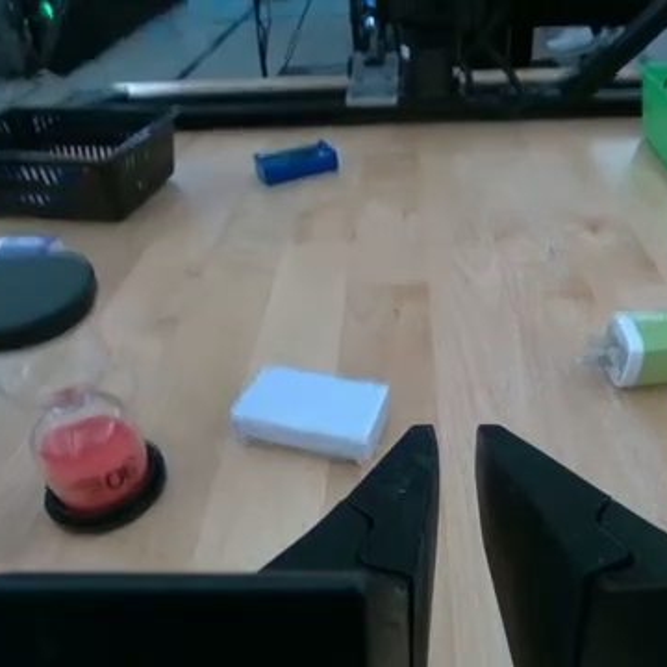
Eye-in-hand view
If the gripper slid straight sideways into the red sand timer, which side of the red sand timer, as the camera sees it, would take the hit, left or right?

Right.

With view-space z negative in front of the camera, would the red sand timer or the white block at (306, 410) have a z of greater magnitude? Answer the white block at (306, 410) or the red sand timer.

The white block.

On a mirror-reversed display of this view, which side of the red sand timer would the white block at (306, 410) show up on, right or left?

Left.

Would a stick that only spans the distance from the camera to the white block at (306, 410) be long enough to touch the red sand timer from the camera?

Yes.

